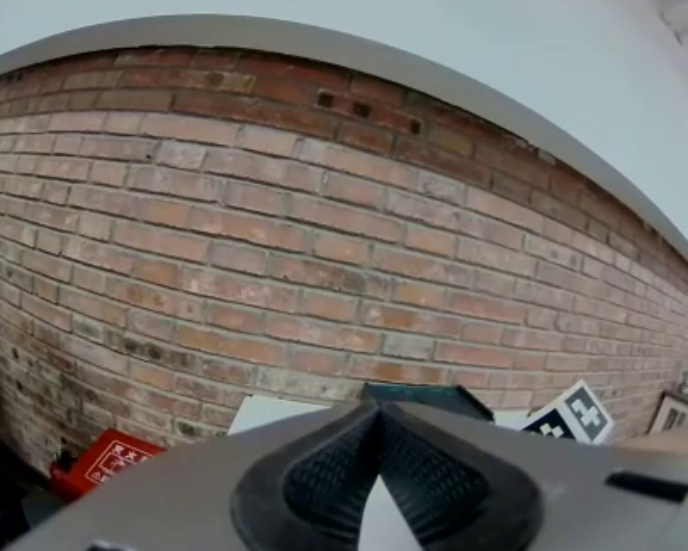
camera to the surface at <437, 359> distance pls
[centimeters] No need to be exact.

Around 54 centimeters.

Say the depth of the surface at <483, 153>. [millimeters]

The surface at <483, 153> sits about 503 millimeters away.

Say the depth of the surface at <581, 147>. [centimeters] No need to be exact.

About 38 centimeters from the camera.

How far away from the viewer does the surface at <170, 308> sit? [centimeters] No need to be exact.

The camera is 49 centimeters from the surface at <170, 308>.

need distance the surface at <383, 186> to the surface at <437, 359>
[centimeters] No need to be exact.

My estimate is 40 centimeters.

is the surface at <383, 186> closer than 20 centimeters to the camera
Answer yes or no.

no

